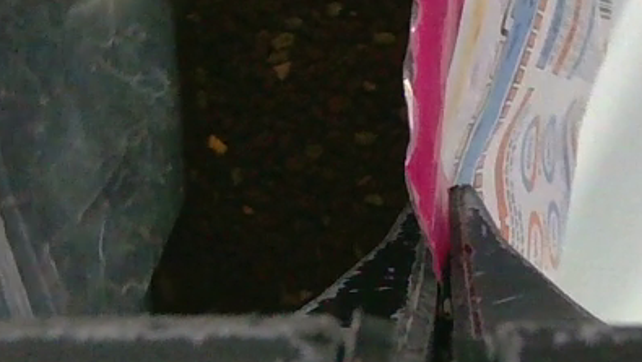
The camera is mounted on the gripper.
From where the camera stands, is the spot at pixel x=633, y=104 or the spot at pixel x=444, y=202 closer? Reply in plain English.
Of the spot at pixel x=633, y=104 and the spot at pixel x=444, y=202, the camera is closer to the spot at pixel x=444, y=202.
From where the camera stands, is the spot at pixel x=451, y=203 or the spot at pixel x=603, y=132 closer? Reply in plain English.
Of the spot at pixel x=451, y=203 and the spot at pixel x=603, y=132, the camera is closer to the spot at pixel x=451, y=203.
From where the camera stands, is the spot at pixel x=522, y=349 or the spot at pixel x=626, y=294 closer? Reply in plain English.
Of the spot at pixel x=522, y=349 and the spot at pixel x=626, y=294, the camera is closer to the spot at pixel x=522, y=349.
